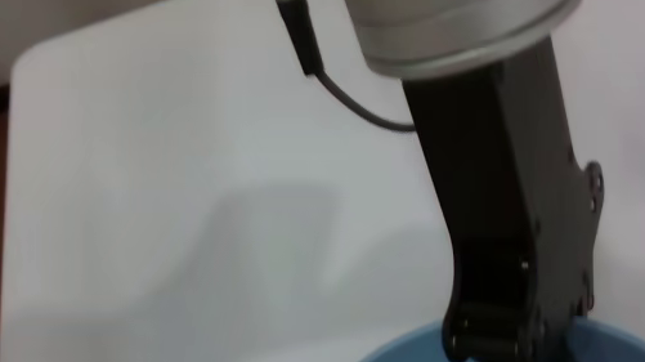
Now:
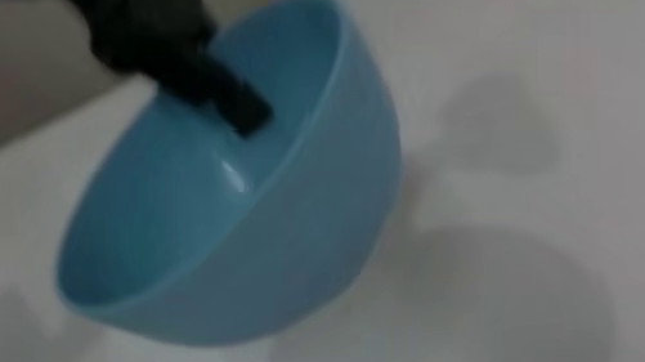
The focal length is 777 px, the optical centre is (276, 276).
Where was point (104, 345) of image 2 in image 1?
[248, 269]
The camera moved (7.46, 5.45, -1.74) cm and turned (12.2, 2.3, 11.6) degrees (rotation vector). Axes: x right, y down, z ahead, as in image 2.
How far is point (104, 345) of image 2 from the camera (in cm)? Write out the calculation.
Same point in image 1: (248, 269)
Lens distortion: small
Without the rotation = (248, 269) rotated by (-12.2, -2.3, -11.6) degrees = (232, 445)
Shift in x = 232 − 104 = 128 px
Pixels from centre = 232 − 276 = -44 px
Depth = (focal length × move right − pixels from centre × move ahead) / shift = (777 × 7.46 − (-44) × (-1.74)) / 128 = (5796.42 − 76.56) / 128 = 5719.86 / 128 = 44.7 cm
